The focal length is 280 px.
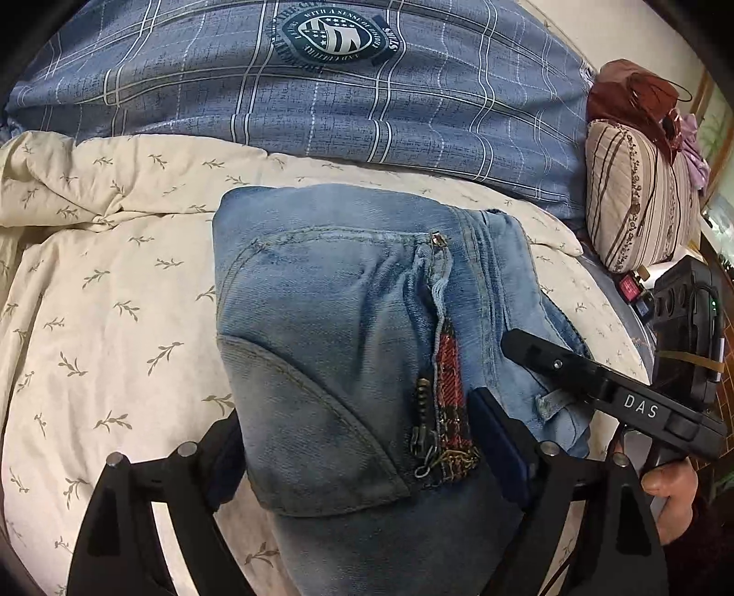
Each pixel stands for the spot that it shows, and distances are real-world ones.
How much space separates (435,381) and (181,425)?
12.0 cm

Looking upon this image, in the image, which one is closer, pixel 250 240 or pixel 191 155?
pixel 250 240

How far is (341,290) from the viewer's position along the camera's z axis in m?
0.10

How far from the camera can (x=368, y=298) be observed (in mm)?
97

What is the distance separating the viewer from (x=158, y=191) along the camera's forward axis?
0.19 metres

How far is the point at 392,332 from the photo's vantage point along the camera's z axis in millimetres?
92

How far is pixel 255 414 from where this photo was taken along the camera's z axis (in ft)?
0.26

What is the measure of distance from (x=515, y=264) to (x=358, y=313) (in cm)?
12.5

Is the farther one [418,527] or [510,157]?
[510,157]

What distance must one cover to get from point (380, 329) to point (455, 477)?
5.8cm

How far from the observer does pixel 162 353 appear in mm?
128

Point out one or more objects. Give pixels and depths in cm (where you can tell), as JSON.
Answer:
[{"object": "cream leaf-print quilt", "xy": [106, 330]}, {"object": "striped pillow", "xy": [642, 201]}, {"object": "blue plaid duvet", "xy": [320, 87], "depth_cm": 23.4}]

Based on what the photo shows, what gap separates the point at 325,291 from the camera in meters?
0.09

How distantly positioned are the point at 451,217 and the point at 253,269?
0.11 meters

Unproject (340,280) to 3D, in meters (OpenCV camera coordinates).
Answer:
(-0.009, -0.012, 0.099)

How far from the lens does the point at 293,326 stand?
0.285 ft

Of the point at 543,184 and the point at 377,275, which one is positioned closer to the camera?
the point at 377,275

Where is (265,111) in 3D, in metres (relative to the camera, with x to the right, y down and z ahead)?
(-0.106, -0.216, 0.228)
